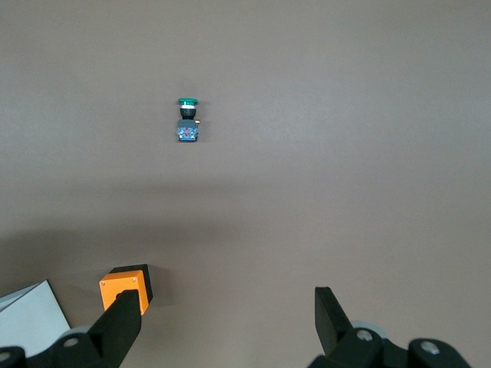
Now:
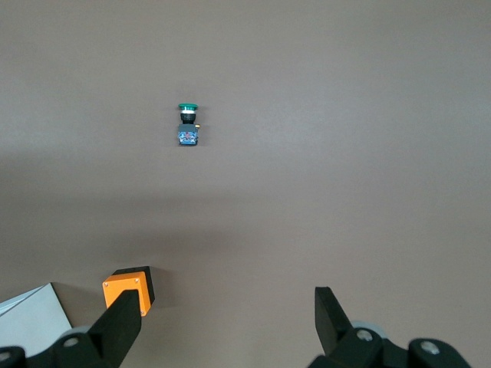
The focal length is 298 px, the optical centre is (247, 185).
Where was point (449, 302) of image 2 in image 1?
[452, 304]
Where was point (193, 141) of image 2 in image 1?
[193, 137]
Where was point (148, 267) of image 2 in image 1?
[146, 266]
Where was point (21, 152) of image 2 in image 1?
[16, 146]
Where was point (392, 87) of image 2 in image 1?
[400, 83]
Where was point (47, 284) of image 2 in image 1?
[44, 282]
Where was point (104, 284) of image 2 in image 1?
[101, 282]
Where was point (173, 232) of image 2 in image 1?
[172, 230]
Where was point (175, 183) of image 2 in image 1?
[174, 180]
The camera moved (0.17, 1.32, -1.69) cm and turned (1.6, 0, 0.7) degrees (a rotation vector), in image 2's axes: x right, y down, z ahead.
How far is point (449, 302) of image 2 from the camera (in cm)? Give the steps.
Match in image 1: (452, 304)
Lens distortion: small
Corrected for the turn = (452, 304) rotated by (-1.6, 0, -0.7) degrees = (456, 311)
Disparity in y = 311 - 302 = 9 px, too small to triangulate
Estimated depth: about 64.3 cm
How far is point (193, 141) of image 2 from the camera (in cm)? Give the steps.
Match in image 1: (193, 137)
Lens distortion: small
Corrected for the turn = (193, 137) rotated by (-1.6, 0, -0.7) degrees = (193, 146)
Disparity in y = 146 - 141 = 5 px, too small to triangulate
Estimated depth: about 57.4 cm
